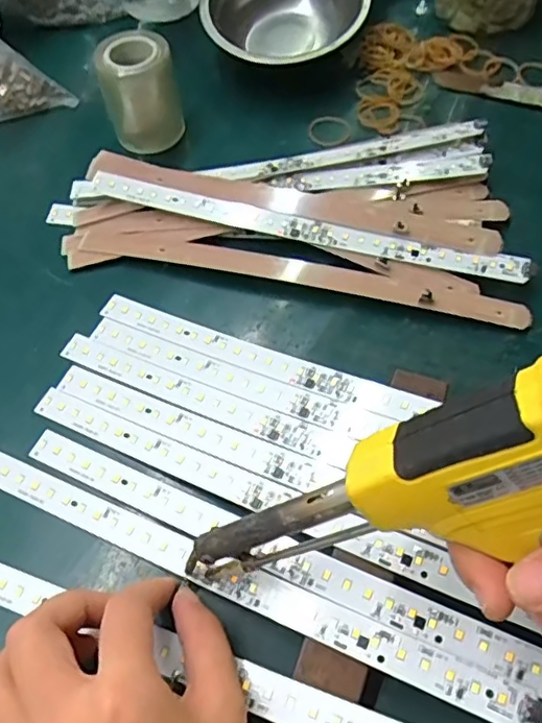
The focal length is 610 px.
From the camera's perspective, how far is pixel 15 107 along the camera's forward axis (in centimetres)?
48.9

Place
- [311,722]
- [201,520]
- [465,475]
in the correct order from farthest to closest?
[201,520], [311,722], [465,475]

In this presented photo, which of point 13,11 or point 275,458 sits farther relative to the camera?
point 13,11

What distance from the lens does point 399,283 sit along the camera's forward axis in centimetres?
36.5

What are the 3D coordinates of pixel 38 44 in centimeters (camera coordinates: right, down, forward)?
(-20.2, -27.5, 52.8)

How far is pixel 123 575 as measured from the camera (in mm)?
295

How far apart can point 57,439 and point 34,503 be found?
36 millimetres

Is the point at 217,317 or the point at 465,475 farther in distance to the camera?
the point at 217,317

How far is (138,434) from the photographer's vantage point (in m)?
0.330

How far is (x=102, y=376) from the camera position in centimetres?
35.3

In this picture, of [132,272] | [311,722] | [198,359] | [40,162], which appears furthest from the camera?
[40,162]

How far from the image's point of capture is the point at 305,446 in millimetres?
310

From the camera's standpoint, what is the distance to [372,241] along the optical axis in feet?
1.250

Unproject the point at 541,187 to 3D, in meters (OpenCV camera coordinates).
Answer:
(0.184, -0.118, 0.413)

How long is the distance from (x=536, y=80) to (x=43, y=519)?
0.469 metres

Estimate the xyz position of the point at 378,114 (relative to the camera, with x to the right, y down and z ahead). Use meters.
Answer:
(0.082, -0.188, 0.464)

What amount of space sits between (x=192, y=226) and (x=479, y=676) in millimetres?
299

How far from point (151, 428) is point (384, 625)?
156mm

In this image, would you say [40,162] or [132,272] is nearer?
[132,272]

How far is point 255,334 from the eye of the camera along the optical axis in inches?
14.33

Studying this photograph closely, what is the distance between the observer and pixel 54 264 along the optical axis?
40.2cm

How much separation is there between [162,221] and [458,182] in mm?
200
